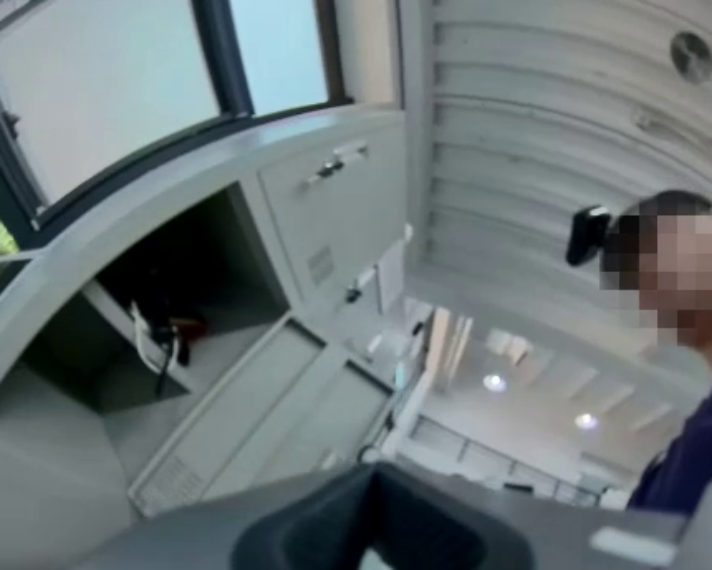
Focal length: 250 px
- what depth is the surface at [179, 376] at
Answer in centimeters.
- The surface at [179, 376] sits about 34.7 cm away.
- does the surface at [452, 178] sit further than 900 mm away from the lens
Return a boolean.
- True
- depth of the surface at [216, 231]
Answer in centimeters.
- Around 45.9 cm.
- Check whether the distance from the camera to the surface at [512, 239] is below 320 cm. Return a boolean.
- True
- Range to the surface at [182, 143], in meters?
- The depth is 0.734 m.
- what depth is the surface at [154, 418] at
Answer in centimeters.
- The camera is 33.3 cm from the surface at [154, 418].
